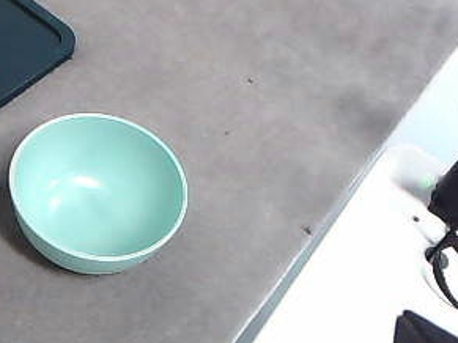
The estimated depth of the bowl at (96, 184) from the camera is 52.3 cm.
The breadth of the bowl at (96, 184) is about 12.0 cm.
